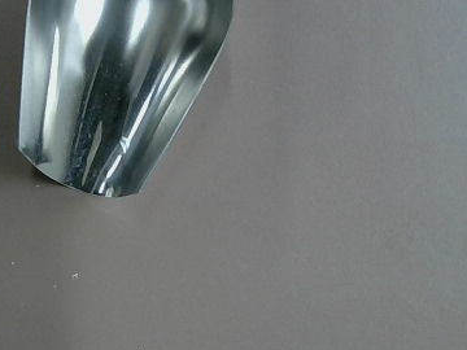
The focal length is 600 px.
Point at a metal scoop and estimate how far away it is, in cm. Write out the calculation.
Location: (130, 5)
Edge pixels: (26, 27), (214, 58)
Apparent span = sqrt((214 - 26)**2 + (58 - 27)**2) = 191 px
Actual span ~ 9.3 cm
Distance from the camera = focal length * actual span / apparent span = 600 * 9.3 / 191 = 29.2 cm
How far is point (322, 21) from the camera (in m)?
0.320
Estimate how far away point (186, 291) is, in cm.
33.0
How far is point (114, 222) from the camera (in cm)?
32.9
